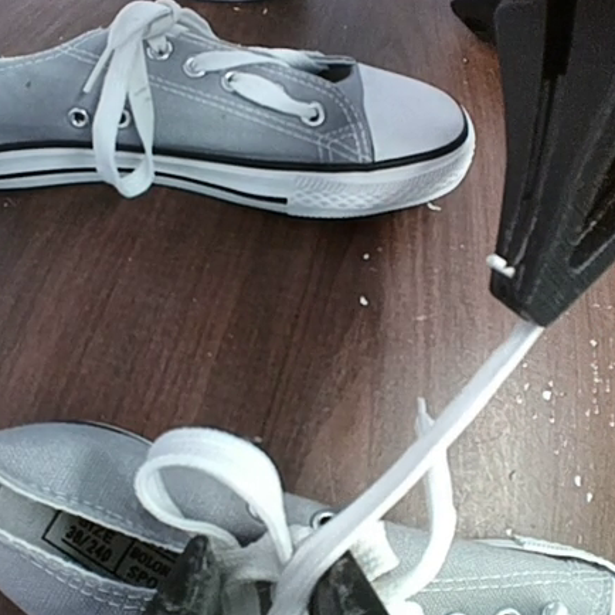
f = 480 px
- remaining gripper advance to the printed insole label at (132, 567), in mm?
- Approx. 14 millimetres
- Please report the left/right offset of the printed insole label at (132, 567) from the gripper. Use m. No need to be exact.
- Left: 0.04 metres
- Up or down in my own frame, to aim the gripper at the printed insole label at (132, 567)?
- Down
